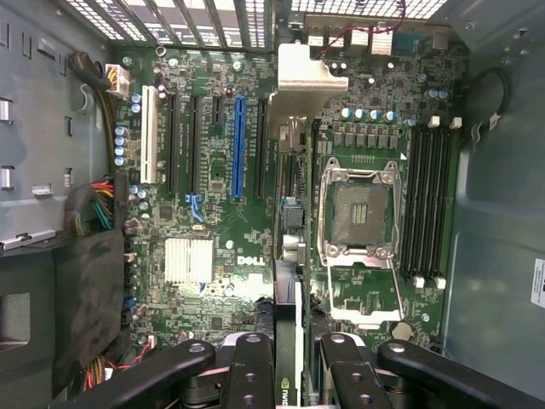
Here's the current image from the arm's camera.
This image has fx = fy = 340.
How far off is the empty processor socket seen at (358, 213) from whoever took this picture in cm? Return JSON. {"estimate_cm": 31.7}
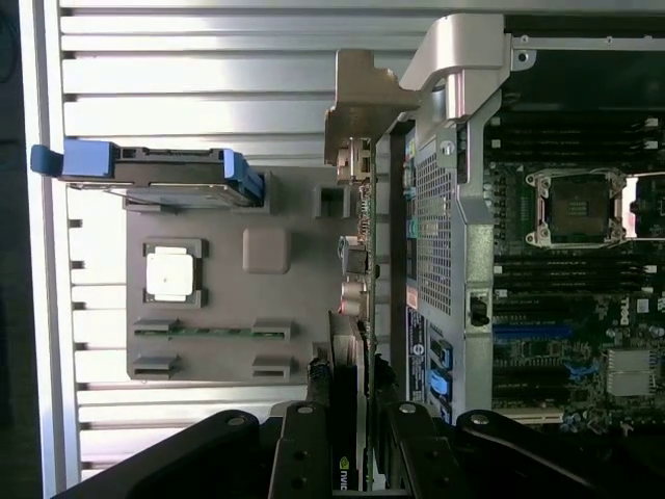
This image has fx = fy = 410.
How far off is the surface at (229, 346) from whoever took this picture in cm? Return JSON. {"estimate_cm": 39.1}
